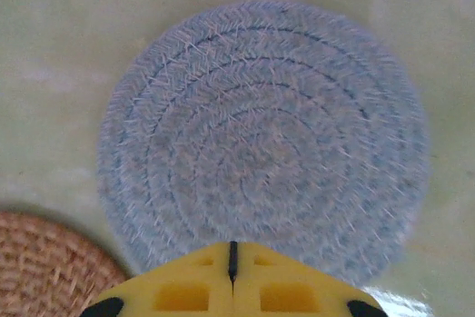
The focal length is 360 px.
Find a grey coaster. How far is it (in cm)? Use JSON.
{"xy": [264, 124], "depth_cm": 11.2}
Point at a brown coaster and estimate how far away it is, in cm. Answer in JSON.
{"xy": [18, 274], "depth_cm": 12.9}
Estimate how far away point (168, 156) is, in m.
0.119
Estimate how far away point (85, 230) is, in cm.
12.7
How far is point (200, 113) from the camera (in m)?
0.113
